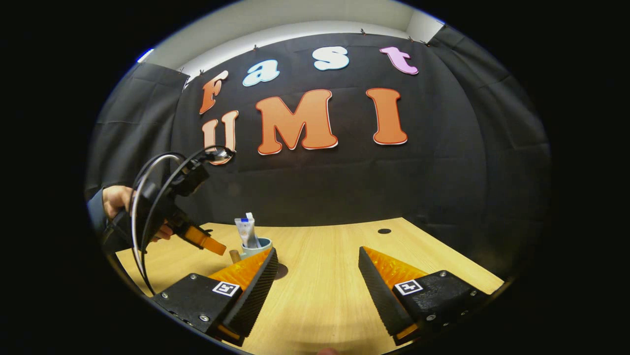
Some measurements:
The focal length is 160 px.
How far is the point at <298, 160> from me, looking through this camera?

0.674m.

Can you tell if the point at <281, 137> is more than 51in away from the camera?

No.

